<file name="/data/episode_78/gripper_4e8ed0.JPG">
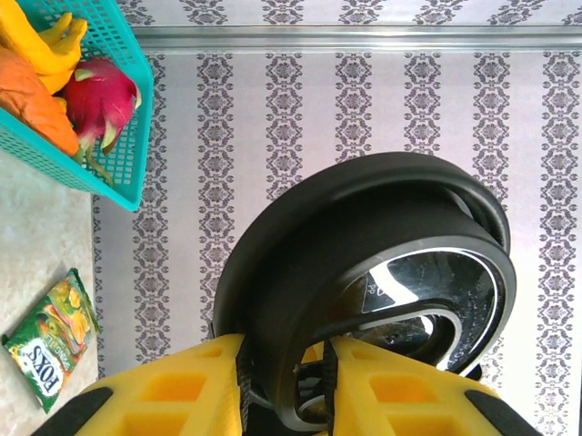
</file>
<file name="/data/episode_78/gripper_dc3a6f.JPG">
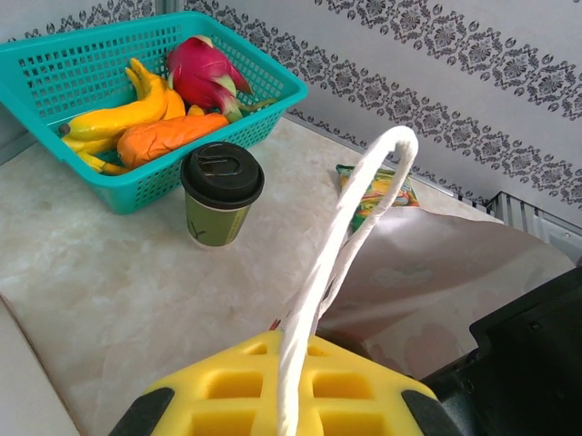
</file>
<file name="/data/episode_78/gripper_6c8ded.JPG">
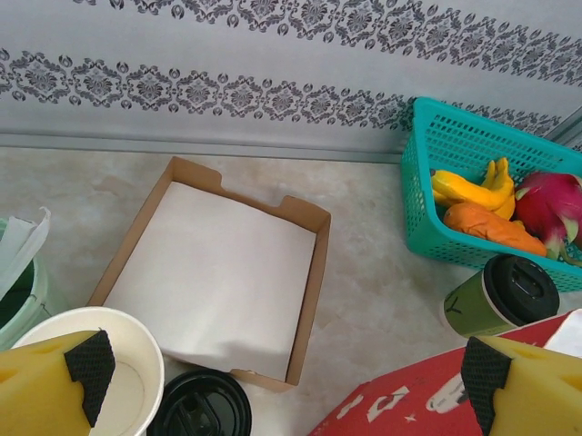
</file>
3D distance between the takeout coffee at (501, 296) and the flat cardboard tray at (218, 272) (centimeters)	31.2
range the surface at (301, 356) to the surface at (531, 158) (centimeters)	54.2
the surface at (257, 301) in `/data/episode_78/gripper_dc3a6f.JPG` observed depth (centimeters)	42.3
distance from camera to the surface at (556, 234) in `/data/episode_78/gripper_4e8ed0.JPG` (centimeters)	71.2
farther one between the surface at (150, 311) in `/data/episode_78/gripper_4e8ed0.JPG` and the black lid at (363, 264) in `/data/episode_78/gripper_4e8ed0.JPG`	surface at (150, 311) in `/data/episode_78/gripper_4e8ed0.JPG`
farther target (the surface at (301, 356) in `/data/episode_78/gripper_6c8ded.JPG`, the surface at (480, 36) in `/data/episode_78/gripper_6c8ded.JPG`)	surface at (480, 36) in `/data/episode_78/gripper_6c8ded.JPG`
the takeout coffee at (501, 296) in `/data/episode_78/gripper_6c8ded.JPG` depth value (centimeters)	38.2
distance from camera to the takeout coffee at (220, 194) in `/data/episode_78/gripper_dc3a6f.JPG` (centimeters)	35.5
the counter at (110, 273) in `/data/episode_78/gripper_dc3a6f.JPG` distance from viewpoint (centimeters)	39.7
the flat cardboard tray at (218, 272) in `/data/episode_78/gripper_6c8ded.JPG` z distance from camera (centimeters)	41.3
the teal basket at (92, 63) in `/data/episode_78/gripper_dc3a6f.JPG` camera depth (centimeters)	50.2
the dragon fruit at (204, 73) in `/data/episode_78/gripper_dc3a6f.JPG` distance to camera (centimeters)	52.4
